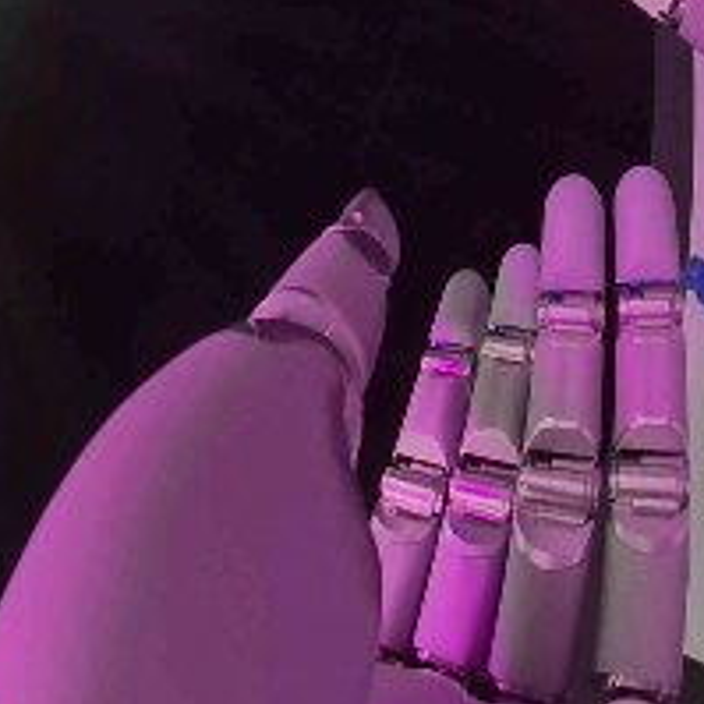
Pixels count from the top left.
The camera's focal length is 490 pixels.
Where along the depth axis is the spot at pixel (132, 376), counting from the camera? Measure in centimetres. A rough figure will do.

60 centimetres.

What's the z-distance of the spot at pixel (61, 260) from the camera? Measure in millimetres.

654 millimetres.

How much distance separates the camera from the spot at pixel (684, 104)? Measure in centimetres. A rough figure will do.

31 centimetres.

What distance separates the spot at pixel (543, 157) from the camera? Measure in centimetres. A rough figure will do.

61 centimetres.

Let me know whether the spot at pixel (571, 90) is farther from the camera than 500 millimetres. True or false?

True.

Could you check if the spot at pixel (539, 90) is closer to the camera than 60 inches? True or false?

True.

